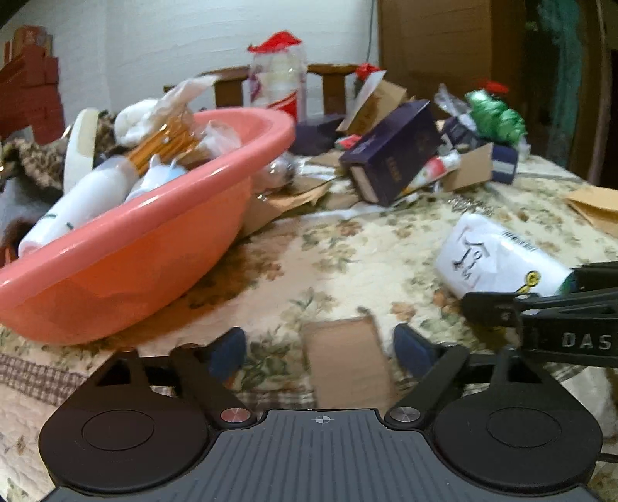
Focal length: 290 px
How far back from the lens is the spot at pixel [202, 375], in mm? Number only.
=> 77
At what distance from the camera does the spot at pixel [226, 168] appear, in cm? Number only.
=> 11.2
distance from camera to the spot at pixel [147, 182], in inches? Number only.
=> 5.3
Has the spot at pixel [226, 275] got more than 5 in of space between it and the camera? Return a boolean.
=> true
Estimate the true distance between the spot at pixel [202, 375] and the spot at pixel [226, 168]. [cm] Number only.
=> 8.2
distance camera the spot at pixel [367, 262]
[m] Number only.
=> 0.222
